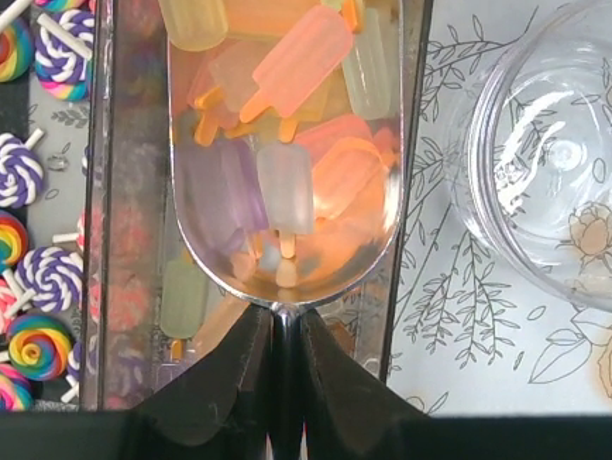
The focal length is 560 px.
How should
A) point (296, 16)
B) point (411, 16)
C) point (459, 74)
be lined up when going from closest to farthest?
point (296, 16), point (411, 16), point (459, 74)

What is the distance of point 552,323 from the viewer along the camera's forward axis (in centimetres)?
20.3

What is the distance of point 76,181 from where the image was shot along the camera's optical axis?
0.204 m

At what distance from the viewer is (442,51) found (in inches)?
7.63

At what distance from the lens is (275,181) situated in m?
0.150

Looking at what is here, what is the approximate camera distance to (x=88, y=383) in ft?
0.480

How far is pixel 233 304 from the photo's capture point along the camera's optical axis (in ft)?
0.664

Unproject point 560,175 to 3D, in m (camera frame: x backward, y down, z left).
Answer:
(-0.197, -0.019, -0.089)

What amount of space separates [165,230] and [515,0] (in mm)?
146

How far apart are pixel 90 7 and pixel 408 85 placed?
0.115 meters

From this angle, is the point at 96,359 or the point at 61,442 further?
the point at 96,359

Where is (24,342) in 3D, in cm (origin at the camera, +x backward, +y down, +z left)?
(-20.3, 4.2, 10.6)

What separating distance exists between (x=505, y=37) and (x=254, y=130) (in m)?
0.101

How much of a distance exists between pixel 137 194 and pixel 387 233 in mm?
100

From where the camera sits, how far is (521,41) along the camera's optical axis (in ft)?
0.631

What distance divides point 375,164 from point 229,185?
0.040 metres

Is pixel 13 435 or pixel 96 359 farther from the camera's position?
pixel 96 359

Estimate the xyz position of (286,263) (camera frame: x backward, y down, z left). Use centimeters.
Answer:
(-15.1, 0.9, 0.5)

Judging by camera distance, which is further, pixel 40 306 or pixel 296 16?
pixel 40 306

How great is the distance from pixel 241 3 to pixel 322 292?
0.245 feet

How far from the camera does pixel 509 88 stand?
7.59 inches

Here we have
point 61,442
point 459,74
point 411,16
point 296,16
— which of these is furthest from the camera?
point 459,74

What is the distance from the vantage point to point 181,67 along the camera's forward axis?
140 mm
